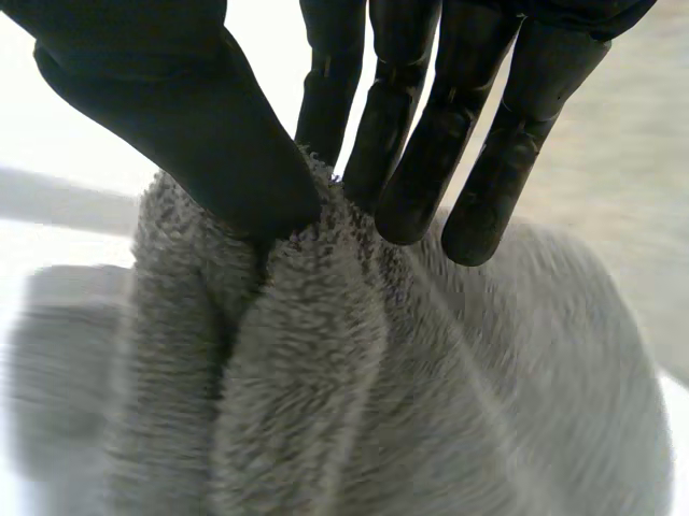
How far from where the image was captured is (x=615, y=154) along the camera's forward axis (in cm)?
59.1

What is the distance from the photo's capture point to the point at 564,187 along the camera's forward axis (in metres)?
0.641

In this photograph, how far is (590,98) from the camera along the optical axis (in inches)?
24.55

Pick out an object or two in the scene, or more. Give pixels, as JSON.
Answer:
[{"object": "towel", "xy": [377, 398]}]

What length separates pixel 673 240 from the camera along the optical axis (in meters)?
0.532

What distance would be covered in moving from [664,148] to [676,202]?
0.073 metres

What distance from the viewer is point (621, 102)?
590 mm

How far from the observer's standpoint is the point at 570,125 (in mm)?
642

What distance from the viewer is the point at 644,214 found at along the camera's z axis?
1.830 ft

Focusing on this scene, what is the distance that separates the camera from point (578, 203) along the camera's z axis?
24.54 inches

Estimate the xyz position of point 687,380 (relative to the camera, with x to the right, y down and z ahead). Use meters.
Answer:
(0.419, 0.152, 0.508)

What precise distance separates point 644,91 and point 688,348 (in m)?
0.342

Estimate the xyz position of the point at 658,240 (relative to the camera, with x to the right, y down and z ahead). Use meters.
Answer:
(0.411, -0.018, 0.544)
